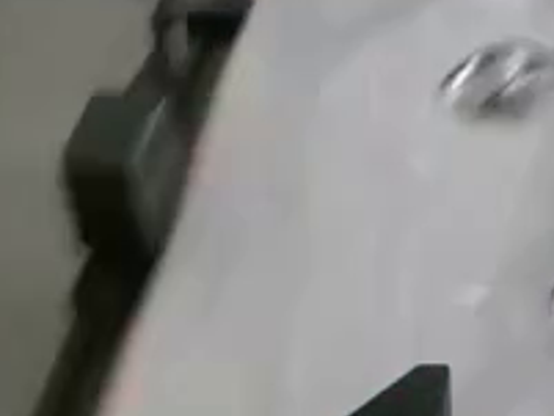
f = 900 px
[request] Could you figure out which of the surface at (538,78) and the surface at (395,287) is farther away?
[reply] The surface at (538,78).
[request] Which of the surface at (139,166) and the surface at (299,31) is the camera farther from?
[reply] The surface at (299,31).
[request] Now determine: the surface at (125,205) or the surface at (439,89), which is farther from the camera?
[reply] The surface at (439,89).
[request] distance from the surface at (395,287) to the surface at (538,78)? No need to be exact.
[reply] 16 centimeters.
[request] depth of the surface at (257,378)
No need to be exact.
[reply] 31 centimeters.
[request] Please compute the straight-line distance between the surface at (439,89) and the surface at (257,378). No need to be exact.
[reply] 19 centimeters.
